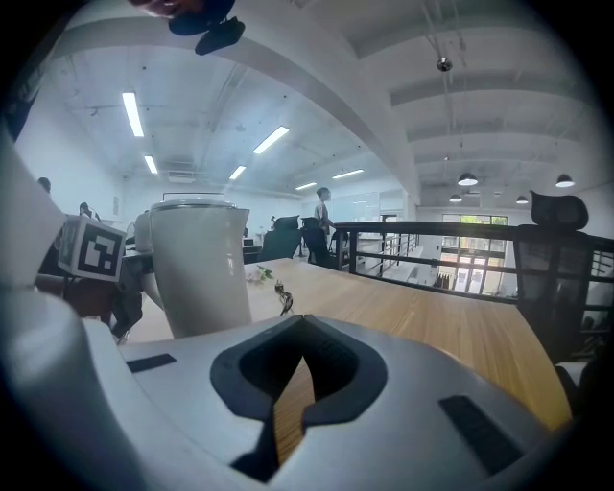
Q: Give the depth of the point at 227,118 relative to the camera. Use a full sentence.
A: Along the camera's viewing axis, the point at 227,118 is 2.6 meters out.
Q: Say whether the point at 318,131 is located less than 8 meters from the camera that shot this.
A: Yes
Q: What distance is the point at 366,304 from the camera at? Use a full sentence.
A: The point at 366,304 is at a depth of 0.4 meters.
Q: Depth estimate for the point at 271,121, please. Use a full sentence.
A: The estimated depth of the point at 271,121 from the camera is 3.0 meters.
Q: depth from camera for the point at 273,157
Use a full sentence.
A: In this image, the depth of the point at 273,157 is roughly 5.0 meters.
Q: How much farther away does the point at 218,147 sit than the point at 420,327? Use a full sentence.
A: The offset in depth of the point at 218,147 relative to the point at 420,327 is 3.4 meters.
